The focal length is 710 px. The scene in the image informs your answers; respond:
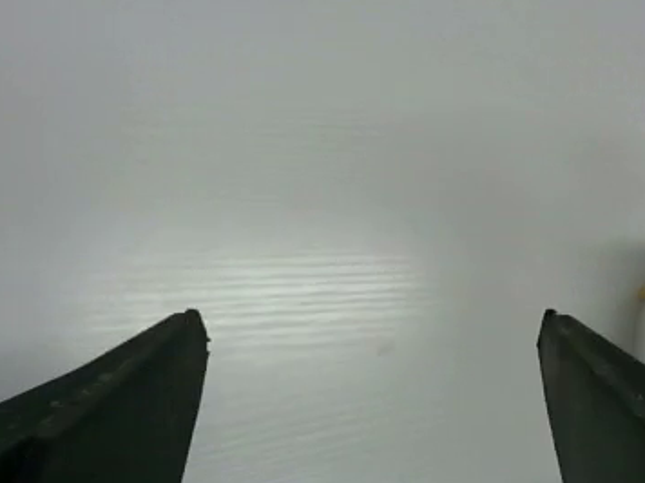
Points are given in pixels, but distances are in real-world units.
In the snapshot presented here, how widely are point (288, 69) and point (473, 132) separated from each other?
4.39 inches

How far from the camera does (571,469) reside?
0.399ft

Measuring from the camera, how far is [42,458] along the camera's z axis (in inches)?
3.40

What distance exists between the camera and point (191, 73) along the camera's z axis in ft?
1.11

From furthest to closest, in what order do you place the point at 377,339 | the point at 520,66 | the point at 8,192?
the point at 520,66 > the point at 377,339 > the point at 8,192

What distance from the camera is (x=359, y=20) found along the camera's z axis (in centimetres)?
37.7

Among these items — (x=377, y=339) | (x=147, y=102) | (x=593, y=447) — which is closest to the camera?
(x=593, y=447)

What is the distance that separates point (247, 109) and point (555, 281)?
0.20 m

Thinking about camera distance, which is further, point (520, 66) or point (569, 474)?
point (520, 66)

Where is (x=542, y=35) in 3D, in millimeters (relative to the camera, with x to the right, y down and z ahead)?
(136, -128, 425)

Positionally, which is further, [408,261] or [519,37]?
[519,37]

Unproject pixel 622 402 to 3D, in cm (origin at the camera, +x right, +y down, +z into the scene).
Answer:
(4.1, 2.2, 9.3)

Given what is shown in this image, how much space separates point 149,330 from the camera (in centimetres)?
13.7

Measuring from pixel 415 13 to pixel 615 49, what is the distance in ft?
0.50

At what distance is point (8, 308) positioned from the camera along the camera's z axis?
0.30m

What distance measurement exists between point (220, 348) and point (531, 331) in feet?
0.58

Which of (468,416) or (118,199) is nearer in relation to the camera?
(118,199)

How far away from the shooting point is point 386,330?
0.36 meters

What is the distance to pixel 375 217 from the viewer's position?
1.196ft

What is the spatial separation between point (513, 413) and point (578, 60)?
0.22 meters

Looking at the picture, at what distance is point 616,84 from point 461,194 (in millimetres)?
151

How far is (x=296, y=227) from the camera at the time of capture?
0.35 meters

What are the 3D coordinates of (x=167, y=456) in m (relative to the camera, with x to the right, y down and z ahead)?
(-0.027, 0.038, 0.130)
